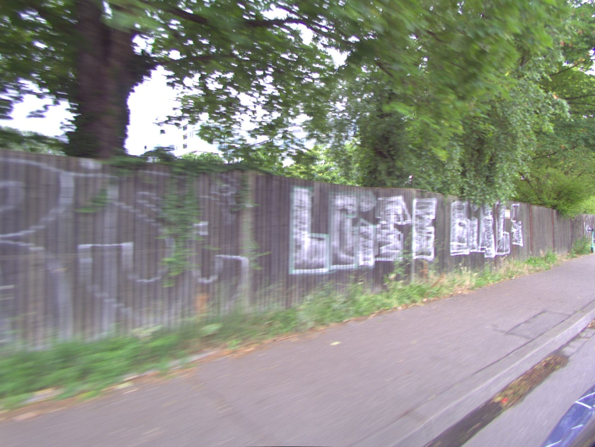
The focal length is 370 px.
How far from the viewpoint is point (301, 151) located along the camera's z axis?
5.97 metres

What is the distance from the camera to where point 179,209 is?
165 inches

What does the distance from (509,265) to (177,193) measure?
375 inches

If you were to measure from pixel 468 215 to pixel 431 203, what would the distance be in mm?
1690

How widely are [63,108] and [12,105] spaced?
60 centimetres

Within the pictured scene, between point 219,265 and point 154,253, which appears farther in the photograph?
point 219,265

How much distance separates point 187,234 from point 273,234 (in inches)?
53.3

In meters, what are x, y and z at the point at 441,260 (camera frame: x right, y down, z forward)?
(3.20, 0.78, 8.26)

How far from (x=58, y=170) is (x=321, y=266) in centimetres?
375

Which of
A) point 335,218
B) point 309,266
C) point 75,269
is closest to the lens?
point 75,269

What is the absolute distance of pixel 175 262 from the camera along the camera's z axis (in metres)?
3.84

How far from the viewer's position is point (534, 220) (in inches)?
515

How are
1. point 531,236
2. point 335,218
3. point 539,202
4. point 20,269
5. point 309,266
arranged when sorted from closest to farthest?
point 20,269
point 309,266
point 335,218
point 531,236
point 539,202

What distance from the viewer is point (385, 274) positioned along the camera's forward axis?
6.79m

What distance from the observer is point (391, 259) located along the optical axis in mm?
7021

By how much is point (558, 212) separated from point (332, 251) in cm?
1481

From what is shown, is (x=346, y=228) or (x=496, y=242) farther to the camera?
(x=496, y=242)

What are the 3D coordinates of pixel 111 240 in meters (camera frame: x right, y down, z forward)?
(-1.95, 0.17, 3.83)

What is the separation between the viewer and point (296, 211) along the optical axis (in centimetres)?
549

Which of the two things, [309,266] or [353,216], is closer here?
[309,266]

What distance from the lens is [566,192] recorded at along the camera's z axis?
16564 mm

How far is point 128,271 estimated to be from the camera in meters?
3.96

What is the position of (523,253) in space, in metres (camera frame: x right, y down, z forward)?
(7.21, 0.93, 11.96)
